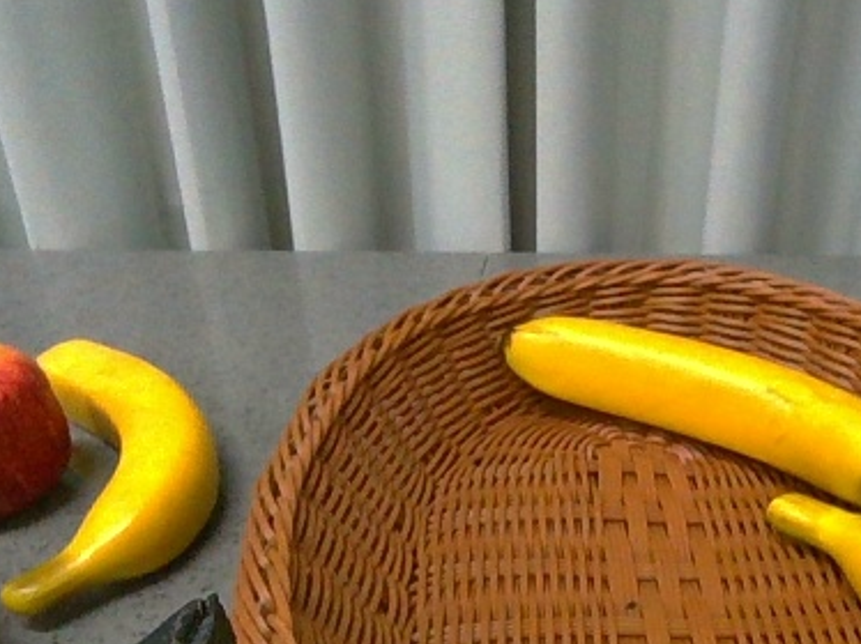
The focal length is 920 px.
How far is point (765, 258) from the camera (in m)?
0.640
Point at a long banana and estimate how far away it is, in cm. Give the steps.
Position in the image: (779, 415)
Edge pixels: (707, 439), (739, 353)
Size in pixels = √((739 - 707)² + (439 - 353)²) = 92 px
Actual size ≈ 3.8 cm
Depth = focal length × actual size / size in pixels = 920 × 3.8 / 92 = 38.0 cm
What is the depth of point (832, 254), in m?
0.658
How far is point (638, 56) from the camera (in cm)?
60.7
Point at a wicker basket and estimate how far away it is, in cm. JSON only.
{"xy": [528, 617], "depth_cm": 31.3}
